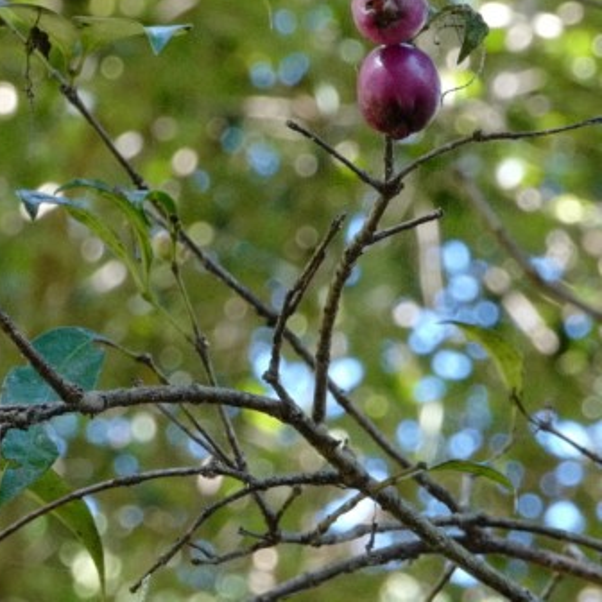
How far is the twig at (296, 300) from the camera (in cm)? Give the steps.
Endpoints: (341, 215), (321, 394)
True size: about 5.3 cm
Size in pixels = sqrt((341 - 321)^2 + (394 - 215)^2) = 180 px
Focal length: about 3010 px
Depth = focal length * true size / size in pixels = 3010 * 5.3 / 180 = 88.6 cm
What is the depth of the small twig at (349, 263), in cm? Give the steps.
Endpoints: (326, 144), (317, 424)
True size: about 8.3 cm
Size in pixels = sqrt((326 - 317)^2 + (424 - 144)^2) = 280 px
Depth = focal length * true size / size in pixels = 3010 * 8.3 / 280 = 89.2 cm
